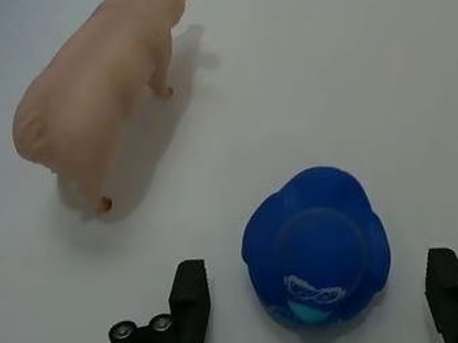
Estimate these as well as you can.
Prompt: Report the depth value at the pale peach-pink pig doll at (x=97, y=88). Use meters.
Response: It's roughly 0.162 m from the lens.

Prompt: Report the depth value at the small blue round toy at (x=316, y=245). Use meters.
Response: It's roughly 0.150 m from the lens.

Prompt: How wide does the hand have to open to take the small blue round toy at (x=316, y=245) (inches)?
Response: It measures about 1.8 in.

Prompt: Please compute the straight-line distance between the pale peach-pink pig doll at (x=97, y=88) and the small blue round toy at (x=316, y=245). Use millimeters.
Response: About 80 mm, straight-line.

